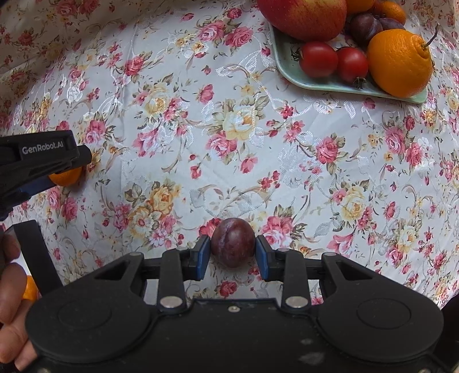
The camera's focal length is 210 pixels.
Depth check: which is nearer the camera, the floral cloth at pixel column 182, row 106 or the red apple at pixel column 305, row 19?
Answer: The red apple.
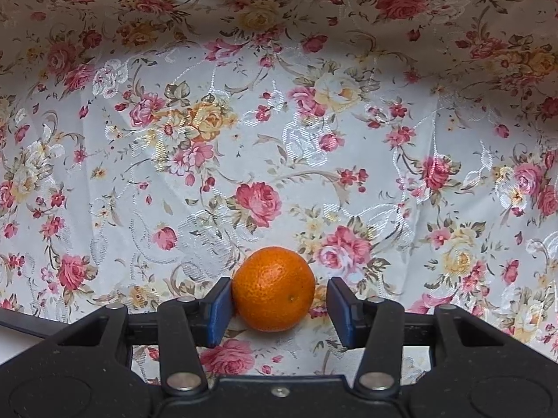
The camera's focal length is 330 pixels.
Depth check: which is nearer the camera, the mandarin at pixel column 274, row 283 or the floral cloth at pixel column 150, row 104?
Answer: The mandarin.
